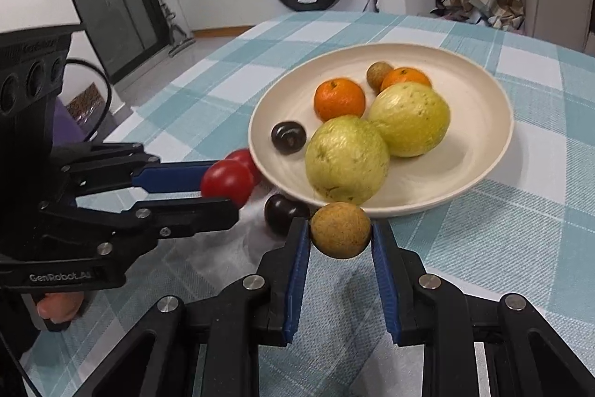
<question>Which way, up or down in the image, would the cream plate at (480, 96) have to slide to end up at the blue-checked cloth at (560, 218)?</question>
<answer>down</answer>
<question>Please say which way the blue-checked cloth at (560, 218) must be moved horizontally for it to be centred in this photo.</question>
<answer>left</answer>
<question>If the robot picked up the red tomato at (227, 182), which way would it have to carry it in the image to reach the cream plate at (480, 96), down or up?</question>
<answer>up</answer>
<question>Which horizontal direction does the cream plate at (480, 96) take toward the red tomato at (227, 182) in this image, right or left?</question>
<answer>left</answer>
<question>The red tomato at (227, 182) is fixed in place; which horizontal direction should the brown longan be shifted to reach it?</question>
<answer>left</answer>
